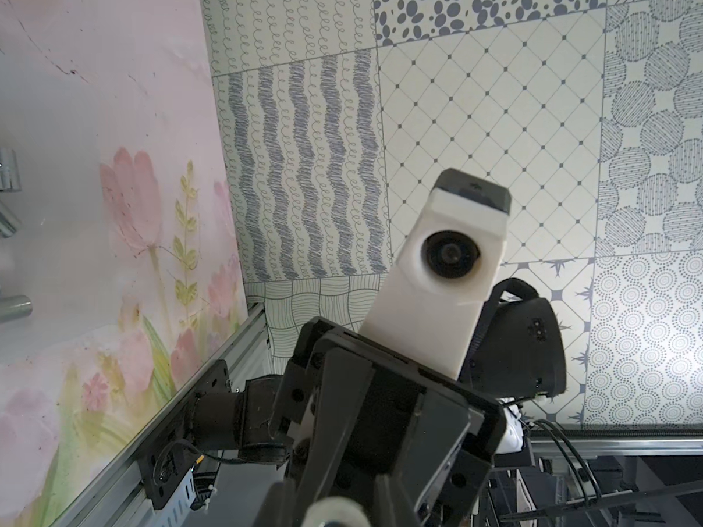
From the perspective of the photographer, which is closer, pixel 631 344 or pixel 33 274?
pixel 33 274

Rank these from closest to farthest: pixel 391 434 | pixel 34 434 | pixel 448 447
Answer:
pixel 448 447 → pixel 391 434 → pixel 34 434

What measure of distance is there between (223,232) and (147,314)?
0.746 ft

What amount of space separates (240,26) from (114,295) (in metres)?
0.510

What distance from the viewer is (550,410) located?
0.759 m

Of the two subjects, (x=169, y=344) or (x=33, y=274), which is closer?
(x=33, y=274)

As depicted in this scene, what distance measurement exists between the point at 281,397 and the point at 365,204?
0.546 meters

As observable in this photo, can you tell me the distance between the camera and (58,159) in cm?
31.0

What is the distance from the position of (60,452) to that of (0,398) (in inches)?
2.64

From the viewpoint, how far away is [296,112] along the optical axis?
690 millimetres

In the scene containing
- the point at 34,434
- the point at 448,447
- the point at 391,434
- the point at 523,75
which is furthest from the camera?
the point at 523,75

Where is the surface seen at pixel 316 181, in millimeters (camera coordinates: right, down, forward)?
(-66, -138, 711)

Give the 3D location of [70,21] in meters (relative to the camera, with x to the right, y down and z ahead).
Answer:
(-0.244, -0.196, 0.336)

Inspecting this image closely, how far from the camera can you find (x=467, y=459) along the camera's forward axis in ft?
0.573

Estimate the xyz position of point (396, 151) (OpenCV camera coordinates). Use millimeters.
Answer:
(75, -179, 686)

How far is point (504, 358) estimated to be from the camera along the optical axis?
9.28 inches

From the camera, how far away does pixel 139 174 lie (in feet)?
1.361

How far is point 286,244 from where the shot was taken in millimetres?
742

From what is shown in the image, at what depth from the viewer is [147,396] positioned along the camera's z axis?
0.396 meters

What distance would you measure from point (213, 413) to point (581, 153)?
65.7cm

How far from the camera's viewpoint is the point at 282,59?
674mm

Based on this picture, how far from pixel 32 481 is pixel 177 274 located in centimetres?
25.1

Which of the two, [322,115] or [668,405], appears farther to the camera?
[668,405]
